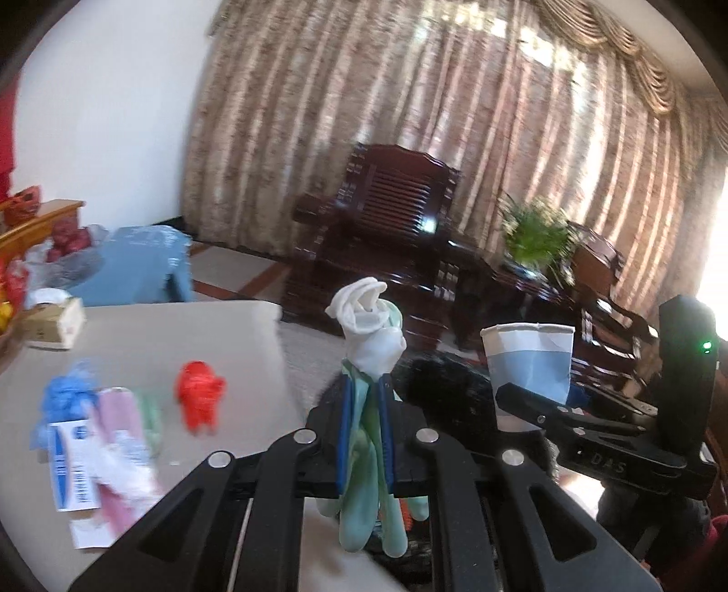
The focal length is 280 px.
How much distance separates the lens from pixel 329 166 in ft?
5.711

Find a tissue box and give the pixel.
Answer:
[54,323]

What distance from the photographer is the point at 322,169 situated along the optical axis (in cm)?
174.7

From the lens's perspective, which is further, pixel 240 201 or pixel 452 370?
pixel 240 201

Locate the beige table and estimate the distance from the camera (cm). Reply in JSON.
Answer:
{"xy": [136, 355], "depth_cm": 30.6}

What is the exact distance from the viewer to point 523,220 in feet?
3.964

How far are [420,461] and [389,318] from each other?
6.8cm

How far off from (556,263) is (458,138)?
1060mm

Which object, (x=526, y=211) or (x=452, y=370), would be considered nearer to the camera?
(x=452, y=370)

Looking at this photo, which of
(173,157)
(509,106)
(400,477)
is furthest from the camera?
(173,157)

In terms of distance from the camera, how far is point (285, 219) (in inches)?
75.28

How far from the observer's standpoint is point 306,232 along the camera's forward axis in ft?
4.155

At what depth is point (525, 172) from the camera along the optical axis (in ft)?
5.084

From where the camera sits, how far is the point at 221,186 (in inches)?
72.21

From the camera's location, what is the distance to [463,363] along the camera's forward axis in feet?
1.423

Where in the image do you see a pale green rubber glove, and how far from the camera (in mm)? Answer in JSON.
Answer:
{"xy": [371, 345], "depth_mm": 119}

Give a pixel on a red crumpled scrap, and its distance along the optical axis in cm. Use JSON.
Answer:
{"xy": [199, 396], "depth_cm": 25.9}

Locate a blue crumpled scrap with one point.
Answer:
(68,401)

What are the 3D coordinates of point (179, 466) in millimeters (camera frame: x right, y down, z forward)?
(-190, 161, 206)

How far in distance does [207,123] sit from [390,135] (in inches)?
59.19

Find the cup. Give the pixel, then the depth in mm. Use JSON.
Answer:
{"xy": [528, 359], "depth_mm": 159}

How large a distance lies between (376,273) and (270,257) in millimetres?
1152

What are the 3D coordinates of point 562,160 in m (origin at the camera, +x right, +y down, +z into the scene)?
(1.454, -1.095, 1.444)
